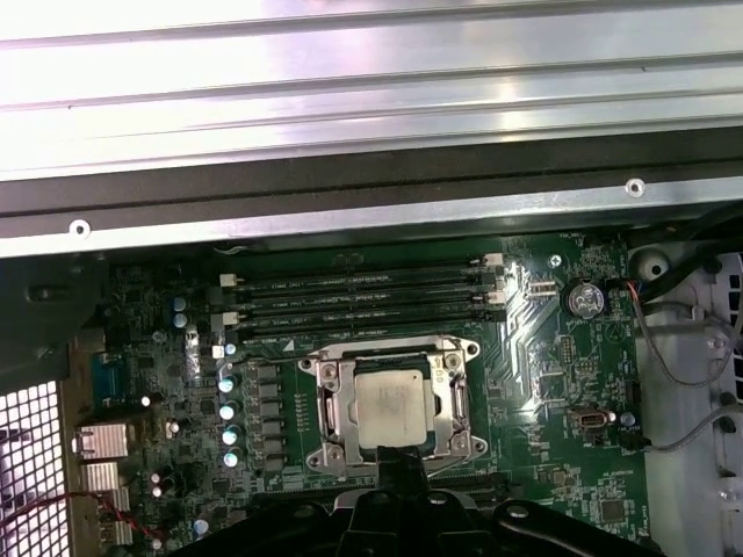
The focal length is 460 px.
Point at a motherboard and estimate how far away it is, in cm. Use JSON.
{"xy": [257, 374], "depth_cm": 25.7}
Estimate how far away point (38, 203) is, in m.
0.111
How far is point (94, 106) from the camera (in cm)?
27.8
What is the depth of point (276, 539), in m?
0.095
